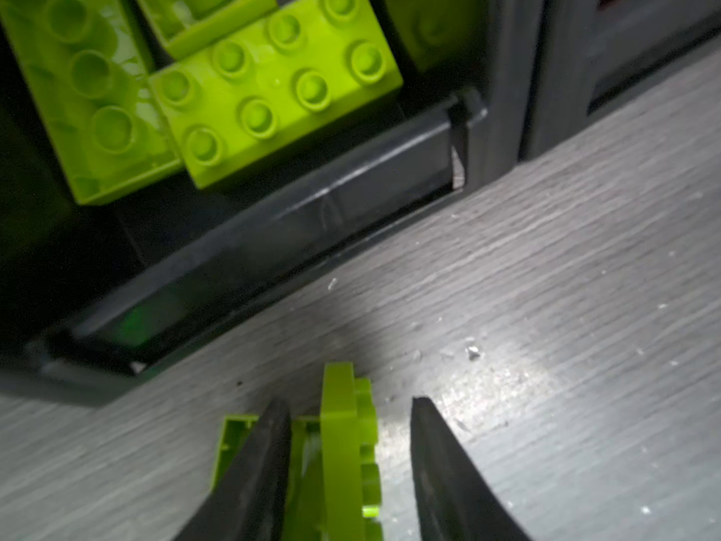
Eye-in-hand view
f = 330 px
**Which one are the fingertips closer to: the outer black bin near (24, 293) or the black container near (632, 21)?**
outer black bin

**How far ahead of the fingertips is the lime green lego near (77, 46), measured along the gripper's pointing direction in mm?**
46

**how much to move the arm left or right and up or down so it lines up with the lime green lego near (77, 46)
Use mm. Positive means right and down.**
(-77, -89)

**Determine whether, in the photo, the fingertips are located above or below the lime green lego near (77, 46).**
below

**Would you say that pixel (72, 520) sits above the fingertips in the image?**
no

